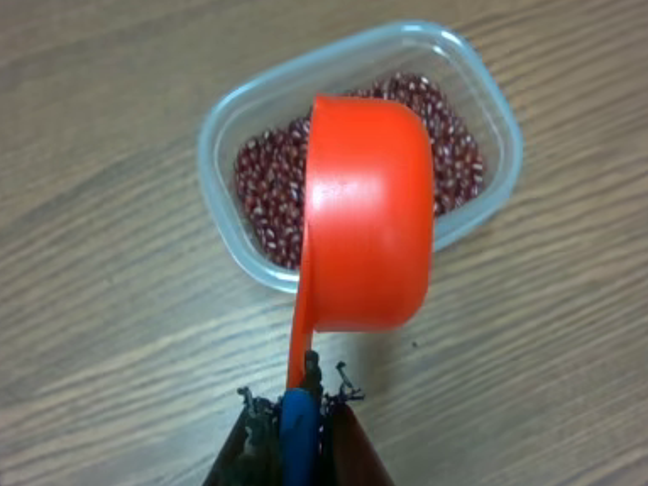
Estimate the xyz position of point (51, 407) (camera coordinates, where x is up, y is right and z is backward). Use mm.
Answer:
(-96, -160, -320)

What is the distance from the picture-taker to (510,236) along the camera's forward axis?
1.123 feet

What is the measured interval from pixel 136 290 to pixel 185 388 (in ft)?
0.219

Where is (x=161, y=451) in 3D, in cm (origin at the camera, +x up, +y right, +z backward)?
(-11.9, -9.3, -31.5)

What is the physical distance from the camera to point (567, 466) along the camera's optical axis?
313 mm

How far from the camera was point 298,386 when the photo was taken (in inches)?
3.37

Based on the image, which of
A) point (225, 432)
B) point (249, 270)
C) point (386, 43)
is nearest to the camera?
point (249, 270)

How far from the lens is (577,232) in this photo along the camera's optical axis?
0.343 m

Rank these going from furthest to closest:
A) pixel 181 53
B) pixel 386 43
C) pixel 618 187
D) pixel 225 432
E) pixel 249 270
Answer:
1. pixel 181 53
2. pixel 618 187
3. pixel 225 432
4. pixel 386 43
5. pixel 249 270

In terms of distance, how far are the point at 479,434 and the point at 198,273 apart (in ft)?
0.623

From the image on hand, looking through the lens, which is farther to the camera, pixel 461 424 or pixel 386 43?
pixel 461 424

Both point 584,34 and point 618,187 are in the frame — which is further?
point 584,34

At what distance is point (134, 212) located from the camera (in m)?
0.347

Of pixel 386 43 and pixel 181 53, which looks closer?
pixel 386 43

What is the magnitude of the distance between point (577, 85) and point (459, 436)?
0.239m

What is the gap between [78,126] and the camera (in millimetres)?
360

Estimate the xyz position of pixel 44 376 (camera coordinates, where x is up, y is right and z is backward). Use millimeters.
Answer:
(-79, -166, -324)

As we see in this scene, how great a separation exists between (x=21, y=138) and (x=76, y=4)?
0.347ft

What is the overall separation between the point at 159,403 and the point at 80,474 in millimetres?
58

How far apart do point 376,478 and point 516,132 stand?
24.5 centimetres

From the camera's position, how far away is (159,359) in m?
0.326

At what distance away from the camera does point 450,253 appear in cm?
34.0

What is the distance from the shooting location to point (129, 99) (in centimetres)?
36.5
